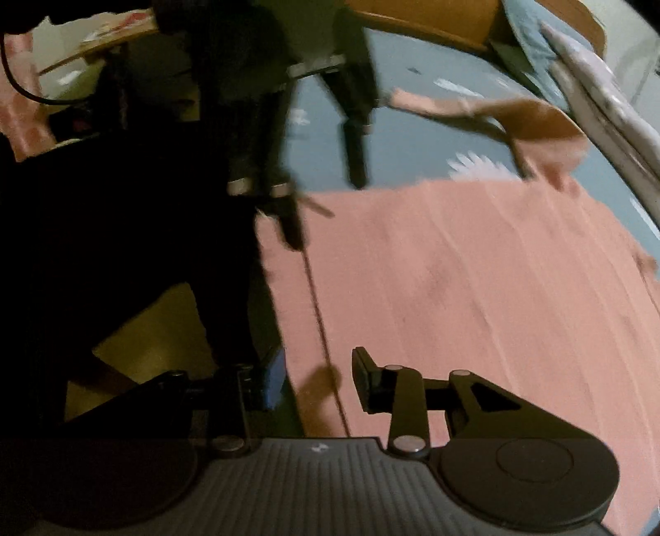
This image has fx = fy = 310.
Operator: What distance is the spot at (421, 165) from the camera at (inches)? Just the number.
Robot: 13.8
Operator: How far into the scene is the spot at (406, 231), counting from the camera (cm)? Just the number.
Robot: 27.4
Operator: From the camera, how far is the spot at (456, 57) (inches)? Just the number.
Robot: 30.6
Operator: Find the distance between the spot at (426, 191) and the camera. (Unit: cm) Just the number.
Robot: 30.7
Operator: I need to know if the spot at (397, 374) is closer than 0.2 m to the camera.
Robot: Yes.
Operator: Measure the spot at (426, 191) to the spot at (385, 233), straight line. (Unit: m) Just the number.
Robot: 0.085
